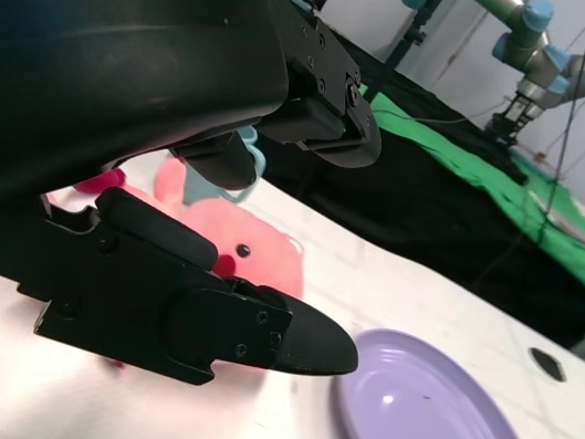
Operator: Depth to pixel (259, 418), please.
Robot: 31.3 cm
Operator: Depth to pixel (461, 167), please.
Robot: 90.6 cm
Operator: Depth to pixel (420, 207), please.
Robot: 93.5 cm
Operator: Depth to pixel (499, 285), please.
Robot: 96.2 cm
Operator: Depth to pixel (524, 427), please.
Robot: 47.7 cm
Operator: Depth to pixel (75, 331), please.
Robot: 8.4 cm
